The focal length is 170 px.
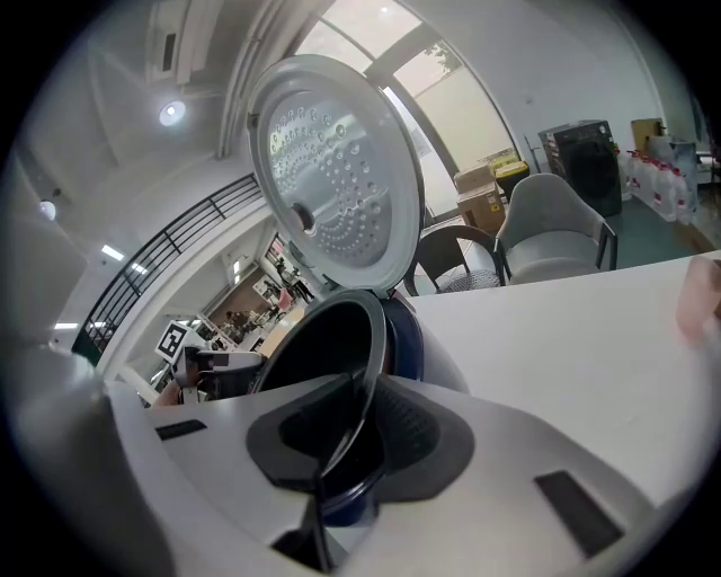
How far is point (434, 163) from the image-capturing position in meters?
2.429

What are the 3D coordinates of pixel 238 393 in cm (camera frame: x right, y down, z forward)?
(-17.9, 14.5, 19.0)

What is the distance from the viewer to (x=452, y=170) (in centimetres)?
234.1

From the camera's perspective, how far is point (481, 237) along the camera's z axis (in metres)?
0.853

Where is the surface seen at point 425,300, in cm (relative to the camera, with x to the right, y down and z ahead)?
(18.6, 2.5, 50.1)

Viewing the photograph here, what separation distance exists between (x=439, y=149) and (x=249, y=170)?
5.218m

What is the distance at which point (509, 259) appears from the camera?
74.9 centimetres

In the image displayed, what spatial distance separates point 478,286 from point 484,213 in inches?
58.40

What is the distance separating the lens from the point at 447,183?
100.45 inches

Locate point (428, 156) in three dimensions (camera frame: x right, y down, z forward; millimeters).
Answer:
(1106, -2325, 2371)

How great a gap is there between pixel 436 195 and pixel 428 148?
865 millimetres

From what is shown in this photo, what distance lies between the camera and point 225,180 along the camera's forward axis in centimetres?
350.0

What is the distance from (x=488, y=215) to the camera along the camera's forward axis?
5.662ft

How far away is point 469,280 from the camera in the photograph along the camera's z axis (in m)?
0.989

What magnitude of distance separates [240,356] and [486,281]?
44.86 inches

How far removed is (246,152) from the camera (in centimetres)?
358.5

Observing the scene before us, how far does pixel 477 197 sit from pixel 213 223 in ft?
17.858
